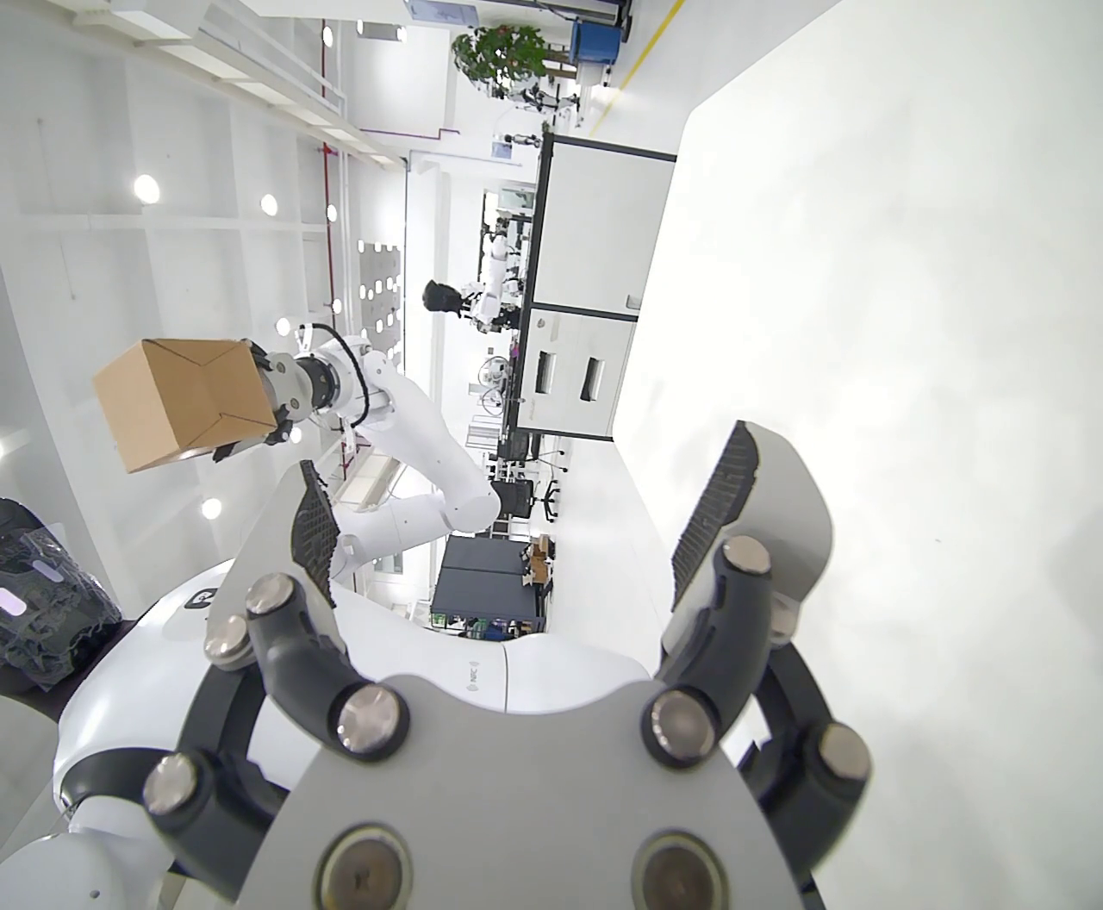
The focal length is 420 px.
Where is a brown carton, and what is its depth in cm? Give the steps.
Location: (174, 399)
Opposite edges: (165, 339), (199, 453)
Size in the image = √((199 − 165)² + (453 − 339)²) = 119 px
Physical size ≈ 8.7 cm
Depth = focal length × physical size / size in the image = 420 × 8.7 / 119 = 30.7 cm
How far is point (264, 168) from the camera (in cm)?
485.6
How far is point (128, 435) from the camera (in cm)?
30.1
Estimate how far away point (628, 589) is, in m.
2.588
